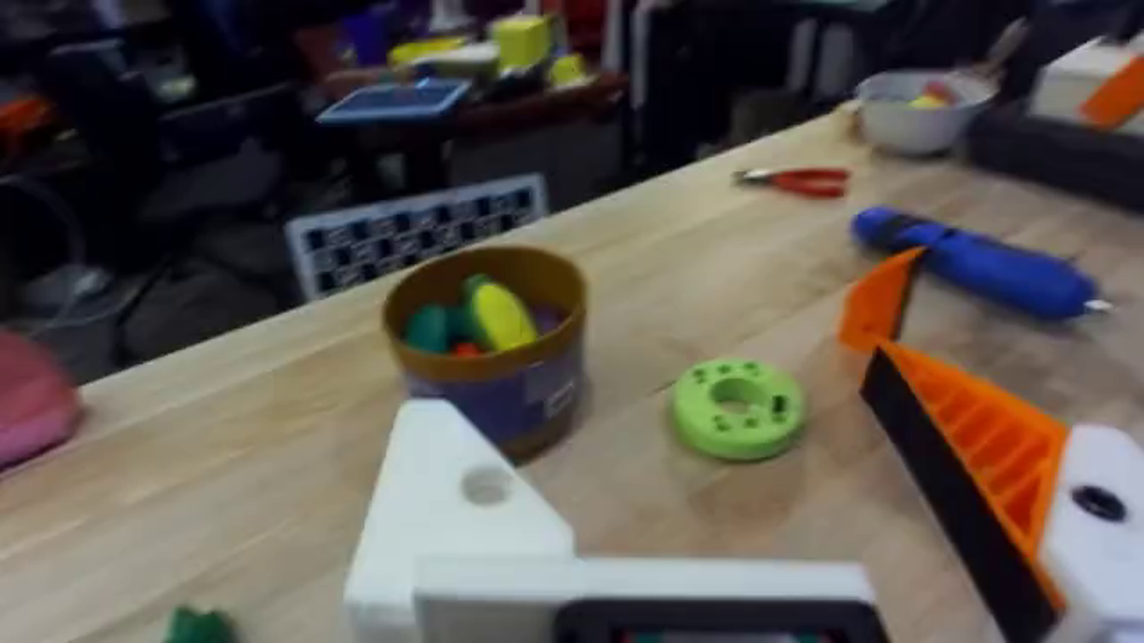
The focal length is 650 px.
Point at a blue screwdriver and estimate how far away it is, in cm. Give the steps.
Pixel: (975, 267)
Edges: (966, 289), (984, 235)
Size in pixels = sqrt((984 - 966)**2 + (289 - 235)**2) = 57 px
Real size ~ 4.8 cm
Depth = focal length * real size / size in pixels = 650 * 4.8 / 57 = 54.7 cm
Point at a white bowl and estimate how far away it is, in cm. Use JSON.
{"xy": [912, 108], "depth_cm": 76.7}
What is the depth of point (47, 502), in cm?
44.8
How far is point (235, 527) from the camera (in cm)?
41.6
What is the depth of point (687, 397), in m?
0.454
